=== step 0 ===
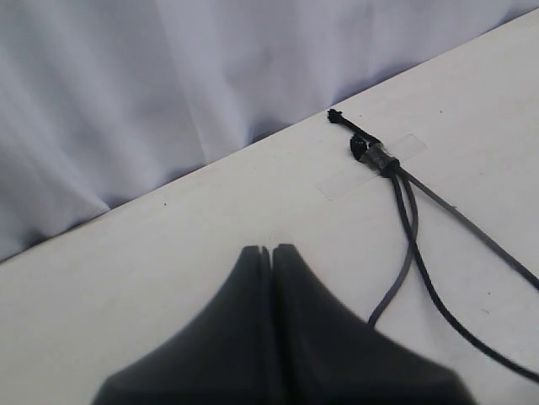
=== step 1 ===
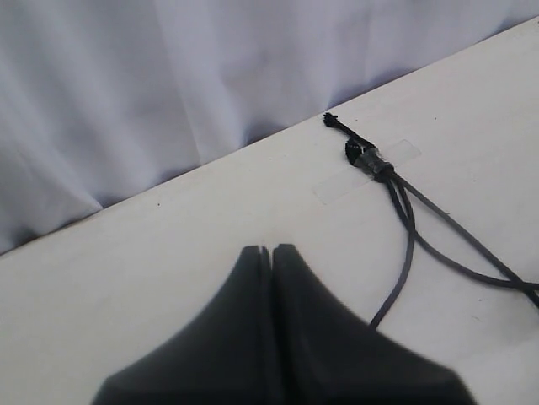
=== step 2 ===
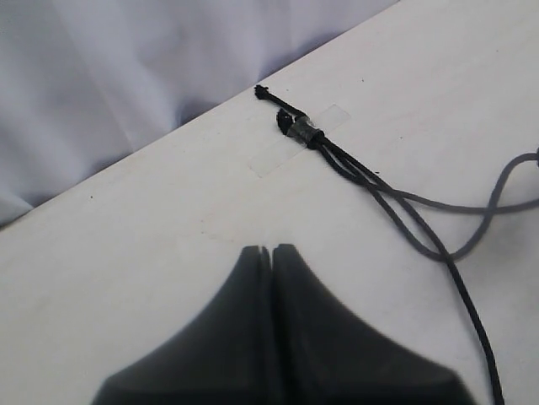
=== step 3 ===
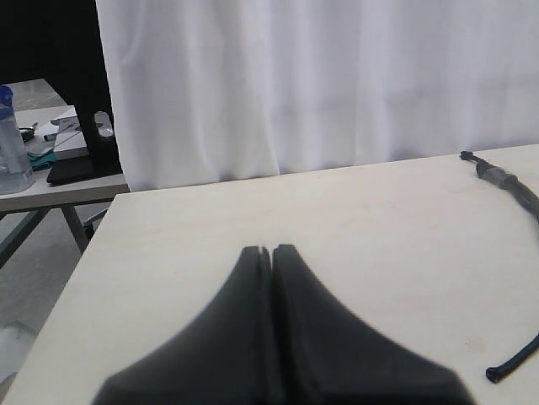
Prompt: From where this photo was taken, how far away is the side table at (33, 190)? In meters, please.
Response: 0.765

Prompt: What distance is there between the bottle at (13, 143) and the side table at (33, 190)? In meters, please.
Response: 0.100

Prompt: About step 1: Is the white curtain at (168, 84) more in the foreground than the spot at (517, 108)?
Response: yes

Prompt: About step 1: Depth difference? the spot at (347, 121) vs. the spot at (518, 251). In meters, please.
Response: 0.144

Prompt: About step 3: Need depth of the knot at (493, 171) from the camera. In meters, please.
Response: 0.620

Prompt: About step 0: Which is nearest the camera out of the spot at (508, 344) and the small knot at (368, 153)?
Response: spot at (508, 344)

